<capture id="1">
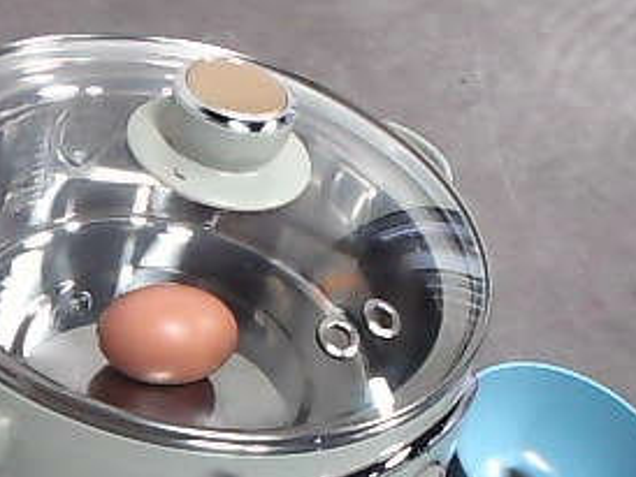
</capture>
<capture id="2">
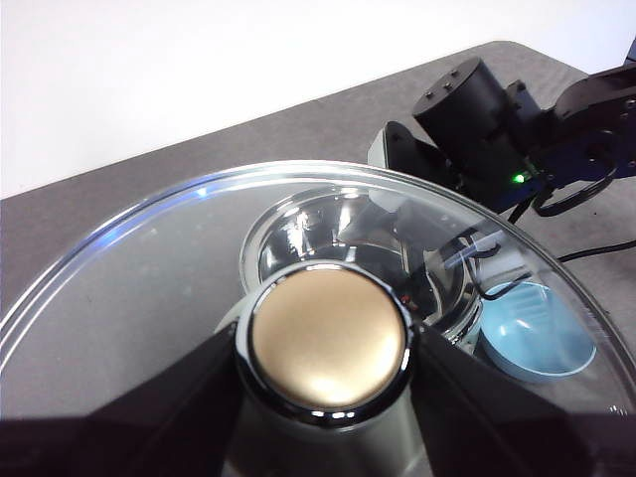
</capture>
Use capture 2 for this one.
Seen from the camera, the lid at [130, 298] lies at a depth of 18.2 centimeters.
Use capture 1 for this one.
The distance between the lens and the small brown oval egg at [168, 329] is 46.1 centimeters.
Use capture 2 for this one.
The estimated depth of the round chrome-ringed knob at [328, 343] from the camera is 10.2 centimeters.
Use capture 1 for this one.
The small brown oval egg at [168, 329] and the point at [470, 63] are 49.7 centimeters apart.
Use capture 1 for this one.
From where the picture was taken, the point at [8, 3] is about 75.0 centimeters away.
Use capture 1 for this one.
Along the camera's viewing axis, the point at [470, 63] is 87.9 centimeters out.
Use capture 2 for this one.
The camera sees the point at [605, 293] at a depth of 56.7 centimeters.
